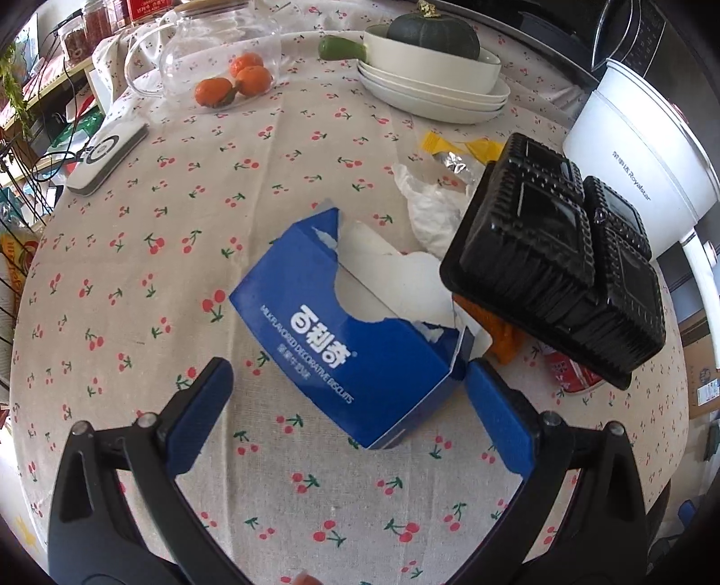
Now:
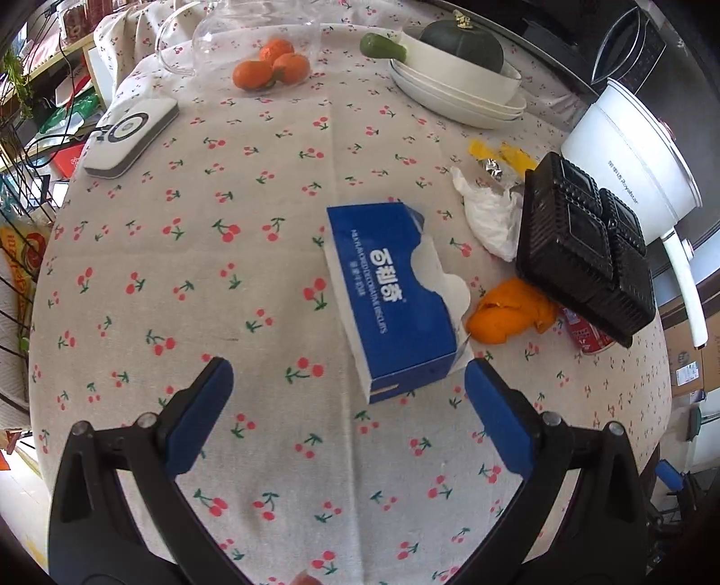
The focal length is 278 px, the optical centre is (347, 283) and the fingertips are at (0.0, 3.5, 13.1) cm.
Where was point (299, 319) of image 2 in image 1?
[194, 330]
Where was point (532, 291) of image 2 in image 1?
[484, 312]
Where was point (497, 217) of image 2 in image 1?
[437, 217]
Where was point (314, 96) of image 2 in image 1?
[269, 106]
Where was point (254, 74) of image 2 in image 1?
[210, 91]
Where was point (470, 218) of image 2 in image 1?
[411, 222]
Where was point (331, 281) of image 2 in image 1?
[229, 293]
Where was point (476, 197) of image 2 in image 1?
[416, 195]
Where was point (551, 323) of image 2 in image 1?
[518, 351]
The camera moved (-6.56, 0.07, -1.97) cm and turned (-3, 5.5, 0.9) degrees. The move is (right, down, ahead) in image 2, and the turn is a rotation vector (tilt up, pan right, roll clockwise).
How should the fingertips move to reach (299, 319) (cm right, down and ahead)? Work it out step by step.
In image 1: (194, 330)
Lens distortion: too large to triangulate
Depth by eye ≈ 13.8 cm
Right of the camera = (x - centre x) × depth / focal length = (299 - 347) × 13.8 / 278 = -2.4 cm
Down from the camera = (y - centre y) × depth / focal length = (319 - 283) × 13.8 / 278 = 1.8 cm
Offset = (right, down, depth) - fingertips = (-2.4, 1.8, 13.8) - (0.0, 3.5, 13.1) = (-2.4, -1.7, 0.7) cm
Would closing now pinch that exact spot? maybe
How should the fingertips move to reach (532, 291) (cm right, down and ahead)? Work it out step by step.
In image 1: (484, 312)
Lens distortion: too large to triangulate
Depth by eye ≈ 14.7 cm
Right of the camera ≈ 11.6 cm
Down from the camera ≈ 0.5 cm
Offset = (right, down, depth) - fingertips = (11.6, 0.5, 14.7) - (0.0, 3.5, 13.1) = (11.6, -3.0, 1.6) cm
Would closing now pinch that exact spot? no
